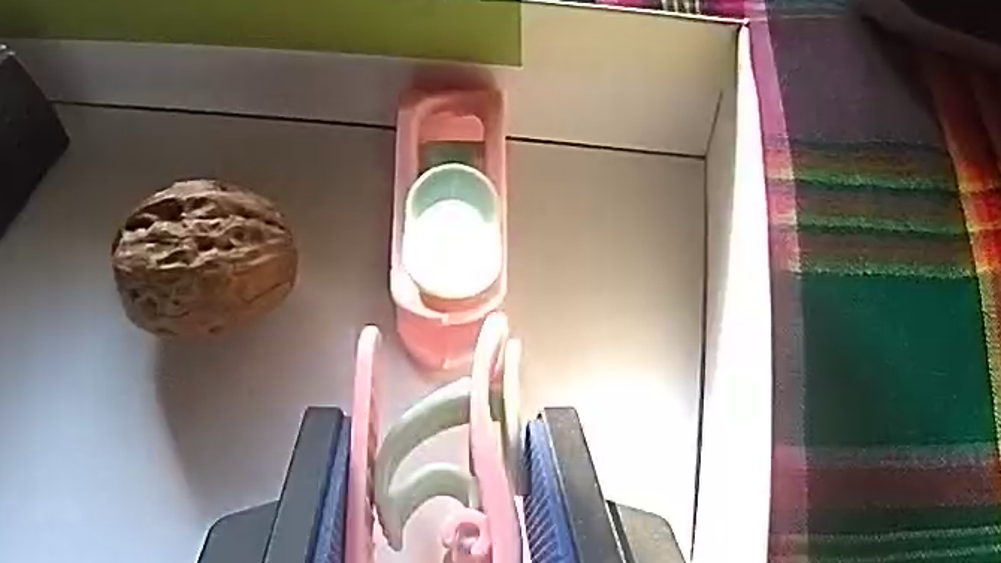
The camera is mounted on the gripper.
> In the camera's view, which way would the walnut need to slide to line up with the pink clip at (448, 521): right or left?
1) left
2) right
2
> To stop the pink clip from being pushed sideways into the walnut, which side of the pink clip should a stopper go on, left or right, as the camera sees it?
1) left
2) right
1
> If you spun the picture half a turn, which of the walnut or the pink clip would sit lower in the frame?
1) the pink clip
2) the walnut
2
